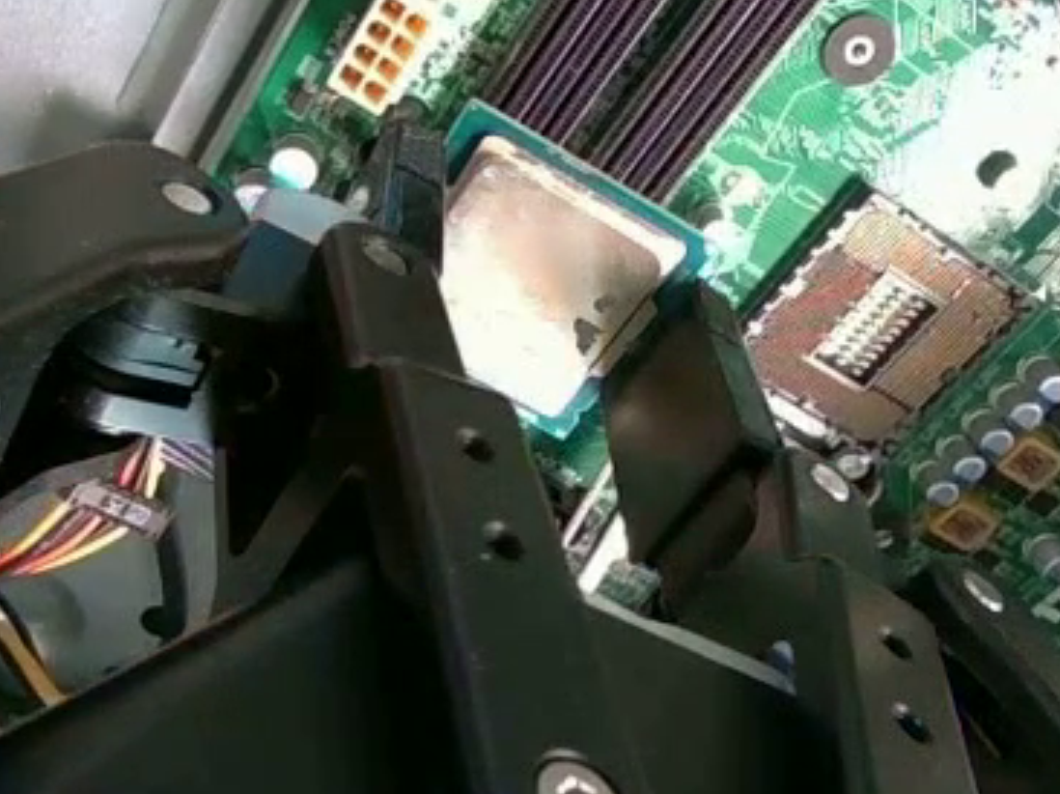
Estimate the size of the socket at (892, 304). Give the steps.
Physical size: about 4.0 cm
Edges: (808, 410), (944, 241)
Apparent size = sqrt((944 - 808)^2 + (410 - 241)^2) = 217 px
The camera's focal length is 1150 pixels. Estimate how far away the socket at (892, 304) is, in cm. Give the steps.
Depth = focal length * physical size / apparent size = 1150 * 4.0 / 217 = 21.2 cm
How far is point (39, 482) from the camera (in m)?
0.10
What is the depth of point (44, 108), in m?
0.21
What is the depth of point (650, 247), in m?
0.15
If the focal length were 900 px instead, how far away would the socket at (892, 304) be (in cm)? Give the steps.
Depth = focal length * physical size / apparent size = 900 * 4.0 / 217 = 16.6 cm
